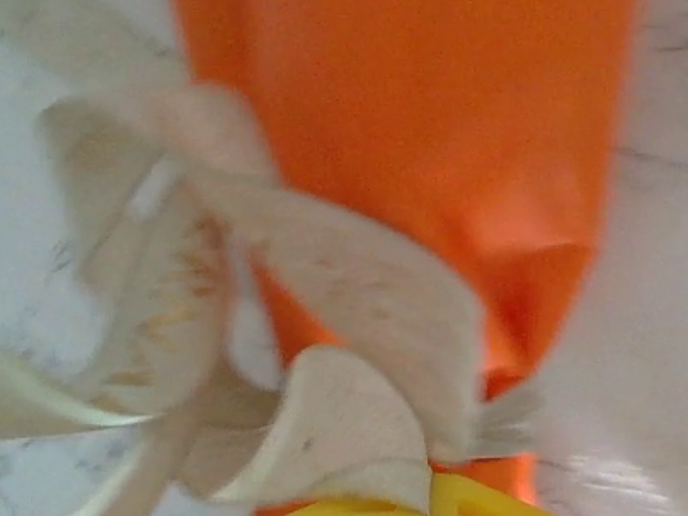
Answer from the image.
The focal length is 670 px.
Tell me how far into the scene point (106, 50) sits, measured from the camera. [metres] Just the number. 0.201
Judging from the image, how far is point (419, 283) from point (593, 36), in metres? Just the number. 0.054
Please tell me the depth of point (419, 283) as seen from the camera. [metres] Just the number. 0.108
